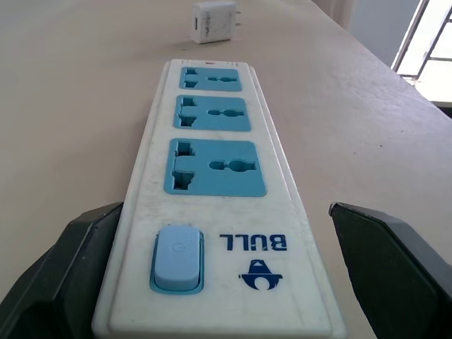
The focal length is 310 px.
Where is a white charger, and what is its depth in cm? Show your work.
Pixel: (215, 23)
Opposite edges: (192, 22), (235, 22)
Apparent size = 235 - 192 = 43 px
Real size ≈ 4.5 cm
Distance from the camera = focal length × real size / apparent size = 310 × 4.5 / 43 = 32.4 cm
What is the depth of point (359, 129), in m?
0.203
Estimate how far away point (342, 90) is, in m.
0.250
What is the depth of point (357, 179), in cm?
16.1
